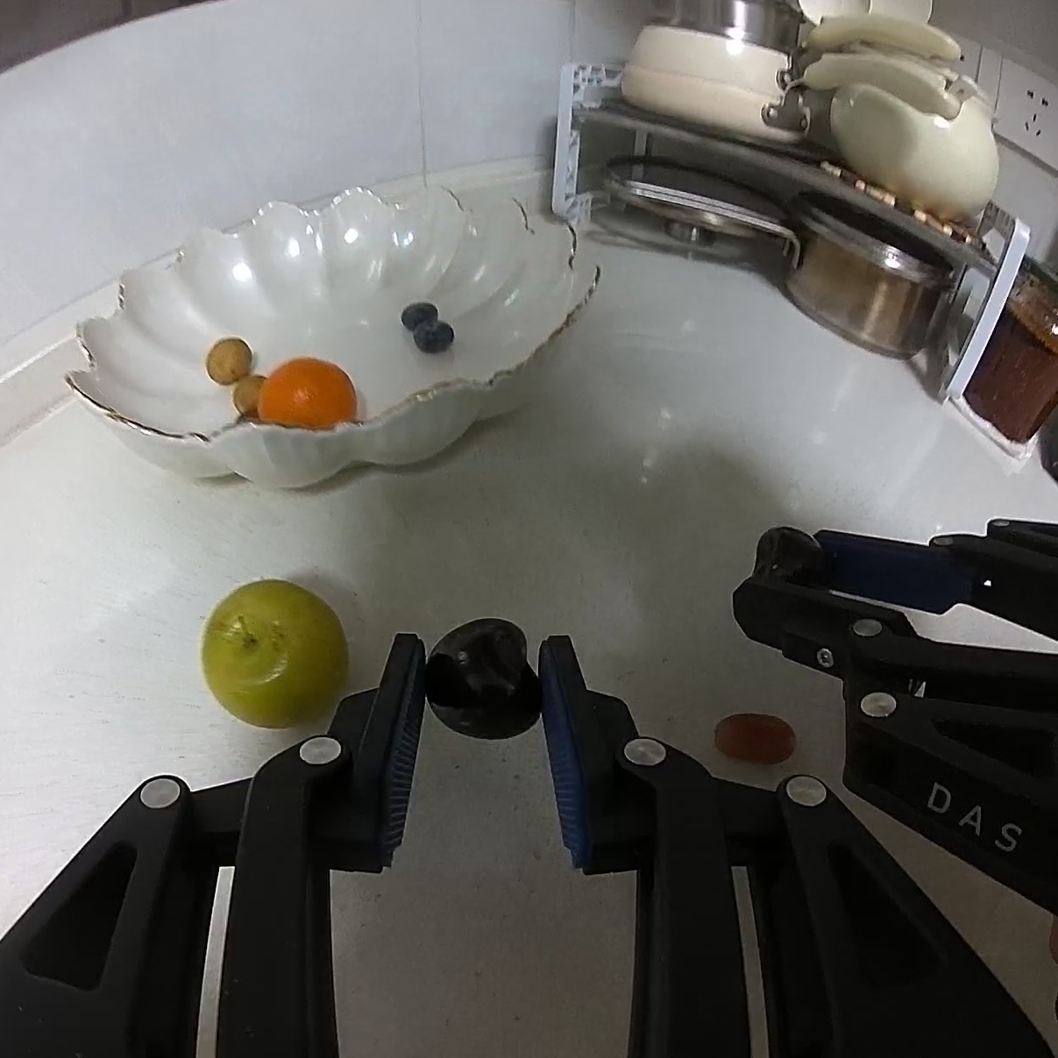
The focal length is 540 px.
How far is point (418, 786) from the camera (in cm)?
15.8
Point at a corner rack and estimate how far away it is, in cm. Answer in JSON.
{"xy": [795, 156], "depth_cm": 30.1}
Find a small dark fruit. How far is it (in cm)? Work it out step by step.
Location: (484, 691)
Edges: (462, 625), (498, 739)
Span in pixels = sqrt((498 - 462)**2 + (739 - 625)**2) = 120 px
True span ~ 2.8 cm
Distance from the camera = focal length * true span / span in pixels = 540 * 2.8 / 120 = 12.6 cm
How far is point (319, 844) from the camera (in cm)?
6.4
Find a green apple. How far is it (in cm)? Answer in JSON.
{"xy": [273, 664], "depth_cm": 14.4}
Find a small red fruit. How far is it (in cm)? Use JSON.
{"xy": [756, 736], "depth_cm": 15.5}
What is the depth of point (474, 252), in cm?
32.9
